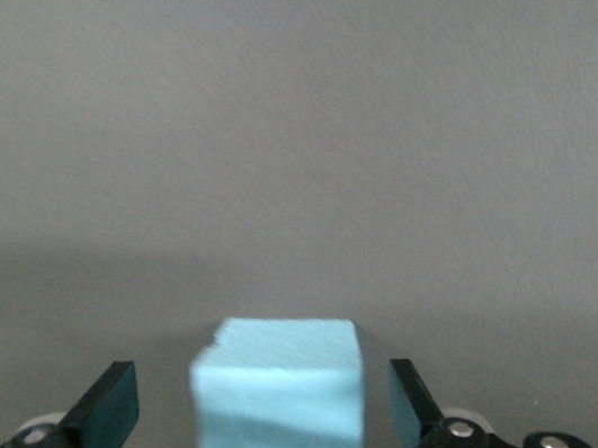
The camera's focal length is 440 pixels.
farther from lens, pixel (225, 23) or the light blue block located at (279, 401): Pixel (225, 23).
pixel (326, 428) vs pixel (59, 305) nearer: Pixel (326, 428).
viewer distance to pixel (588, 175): 19.3 cm.
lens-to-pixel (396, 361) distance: 14.6 cm.
